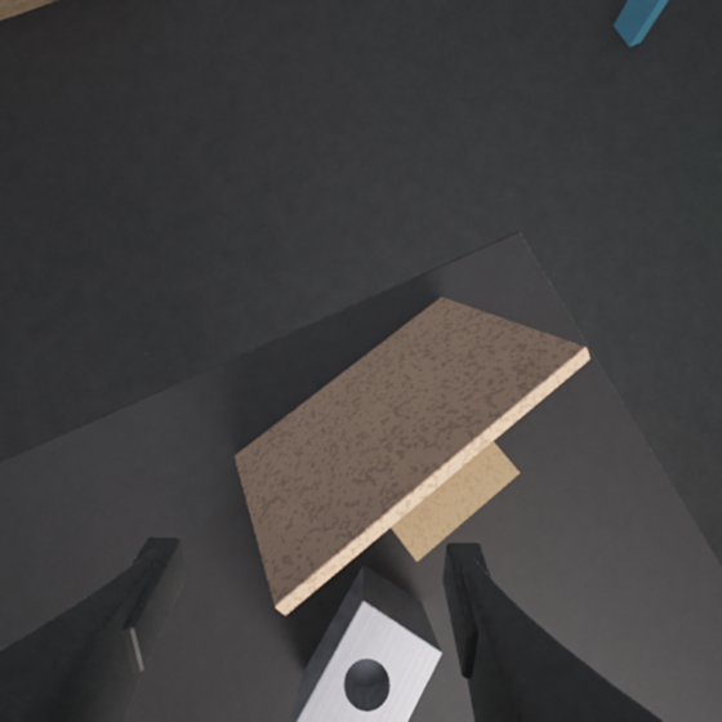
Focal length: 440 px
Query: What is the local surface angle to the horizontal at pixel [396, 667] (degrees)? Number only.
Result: 0
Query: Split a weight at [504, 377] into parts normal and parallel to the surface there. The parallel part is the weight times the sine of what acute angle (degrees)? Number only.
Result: 50
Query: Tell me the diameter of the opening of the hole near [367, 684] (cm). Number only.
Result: 2.1
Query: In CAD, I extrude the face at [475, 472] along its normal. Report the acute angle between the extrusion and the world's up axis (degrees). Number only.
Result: 0
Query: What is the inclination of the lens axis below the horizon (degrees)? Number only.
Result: 77
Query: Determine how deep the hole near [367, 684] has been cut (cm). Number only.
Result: 2.1
